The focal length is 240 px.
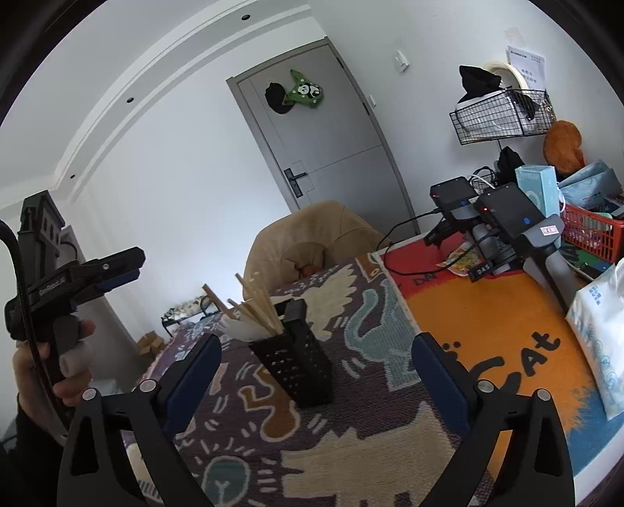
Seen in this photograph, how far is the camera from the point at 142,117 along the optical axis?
1445 mm

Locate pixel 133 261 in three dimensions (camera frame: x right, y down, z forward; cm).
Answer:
(-15.6, -0.6, 16.3)

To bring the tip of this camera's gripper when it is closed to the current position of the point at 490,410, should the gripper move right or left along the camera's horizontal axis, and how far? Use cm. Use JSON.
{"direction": "right", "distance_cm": 5.3}

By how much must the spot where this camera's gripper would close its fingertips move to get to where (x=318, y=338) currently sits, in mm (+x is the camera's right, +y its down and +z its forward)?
(3, 83, 272)

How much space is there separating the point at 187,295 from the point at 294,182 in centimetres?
147.8

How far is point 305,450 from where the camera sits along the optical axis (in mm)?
211

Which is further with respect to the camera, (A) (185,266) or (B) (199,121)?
(A) (185,266)

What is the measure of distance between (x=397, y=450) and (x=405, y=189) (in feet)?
5.943

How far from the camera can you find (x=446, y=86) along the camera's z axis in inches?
21.82

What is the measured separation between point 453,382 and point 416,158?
4.663ft

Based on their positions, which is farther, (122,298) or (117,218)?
(122,298)

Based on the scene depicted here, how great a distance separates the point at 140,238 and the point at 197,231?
711 mm

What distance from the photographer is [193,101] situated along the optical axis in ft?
4.706

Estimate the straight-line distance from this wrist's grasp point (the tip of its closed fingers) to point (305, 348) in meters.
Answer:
0.143

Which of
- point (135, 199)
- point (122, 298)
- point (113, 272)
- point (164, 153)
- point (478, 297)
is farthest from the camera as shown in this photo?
point (122, 298)

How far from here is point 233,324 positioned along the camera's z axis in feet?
0.706

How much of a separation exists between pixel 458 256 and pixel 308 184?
1.480 metres

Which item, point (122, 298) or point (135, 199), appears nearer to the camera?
point (135, 199)

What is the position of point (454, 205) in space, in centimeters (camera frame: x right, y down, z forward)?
(25.2, -11.4, 37.5)

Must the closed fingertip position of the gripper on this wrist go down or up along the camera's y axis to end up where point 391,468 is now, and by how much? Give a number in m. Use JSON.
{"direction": "down", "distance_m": 0.146}

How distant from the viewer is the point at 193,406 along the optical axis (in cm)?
7.6

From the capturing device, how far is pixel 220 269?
2.006m

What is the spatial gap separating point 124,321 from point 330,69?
137.42 inches

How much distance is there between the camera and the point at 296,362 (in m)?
0.242

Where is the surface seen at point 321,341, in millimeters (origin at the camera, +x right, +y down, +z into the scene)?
(10, 122, 388)

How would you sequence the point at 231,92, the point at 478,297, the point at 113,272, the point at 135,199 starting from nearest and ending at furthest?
the point at 113,272, the point at 478,297, the point at 231,92, the point at 135,199

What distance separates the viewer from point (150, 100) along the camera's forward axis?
132.9 cm
